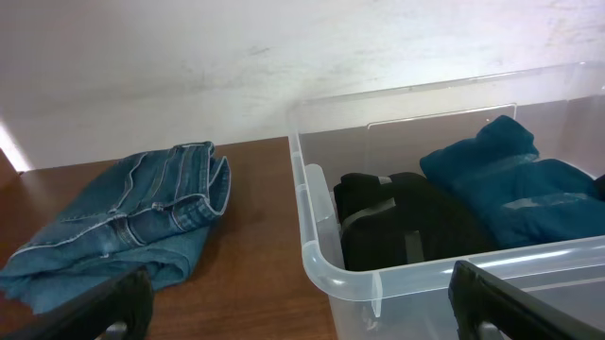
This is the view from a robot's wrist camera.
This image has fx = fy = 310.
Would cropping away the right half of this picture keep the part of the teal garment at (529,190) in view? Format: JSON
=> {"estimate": "no"}
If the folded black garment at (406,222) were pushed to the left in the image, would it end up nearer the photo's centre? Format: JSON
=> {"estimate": "yes"}
